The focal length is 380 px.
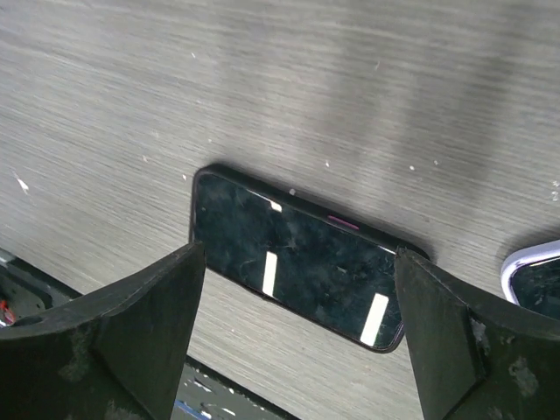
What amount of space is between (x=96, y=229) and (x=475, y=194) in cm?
29.5

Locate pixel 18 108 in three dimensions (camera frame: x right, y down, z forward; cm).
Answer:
(-21.0, -8.2, 31.7)

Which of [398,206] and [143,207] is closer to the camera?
[398,206]

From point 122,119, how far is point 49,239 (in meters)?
0.18

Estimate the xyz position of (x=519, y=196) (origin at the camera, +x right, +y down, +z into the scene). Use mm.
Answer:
(109, -6, 164)

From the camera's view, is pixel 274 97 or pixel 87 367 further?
pixel 274 97

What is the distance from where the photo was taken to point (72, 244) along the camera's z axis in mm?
360

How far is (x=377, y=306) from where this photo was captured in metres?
0.21

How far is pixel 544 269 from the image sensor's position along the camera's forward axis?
0.525ft

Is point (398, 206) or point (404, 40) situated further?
point (398, 206)

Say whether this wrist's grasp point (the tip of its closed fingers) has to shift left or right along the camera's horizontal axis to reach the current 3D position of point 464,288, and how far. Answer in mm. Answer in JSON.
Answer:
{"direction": "right", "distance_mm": 42}

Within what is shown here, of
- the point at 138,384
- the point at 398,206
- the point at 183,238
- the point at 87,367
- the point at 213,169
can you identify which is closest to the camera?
the point at 87,367

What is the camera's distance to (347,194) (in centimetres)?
20.6

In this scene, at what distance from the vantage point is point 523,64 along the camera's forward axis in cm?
14.6

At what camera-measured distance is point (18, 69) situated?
0.30 m

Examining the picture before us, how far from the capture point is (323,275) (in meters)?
0.22

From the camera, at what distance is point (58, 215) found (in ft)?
1.16

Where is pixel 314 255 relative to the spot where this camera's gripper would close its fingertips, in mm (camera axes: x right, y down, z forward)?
(13, 9, 70)

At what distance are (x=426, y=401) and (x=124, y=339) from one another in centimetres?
8.3

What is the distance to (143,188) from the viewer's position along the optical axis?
0.929 ft

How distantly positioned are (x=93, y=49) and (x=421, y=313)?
0.843 feet

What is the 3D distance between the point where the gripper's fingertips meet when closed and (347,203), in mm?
70

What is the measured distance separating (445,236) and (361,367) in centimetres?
11.5

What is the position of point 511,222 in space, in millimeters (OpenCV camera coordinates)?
(109, 6, 170)

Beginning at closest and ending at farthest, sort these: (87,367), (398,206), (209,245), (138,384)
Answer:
(87,367) → (138,384) → (398,206) → (209,245)

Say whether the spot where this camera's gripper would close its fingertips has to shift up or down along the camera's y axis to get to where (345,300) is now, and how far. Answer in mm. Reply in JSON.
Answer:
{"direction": "down", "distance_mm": 36}
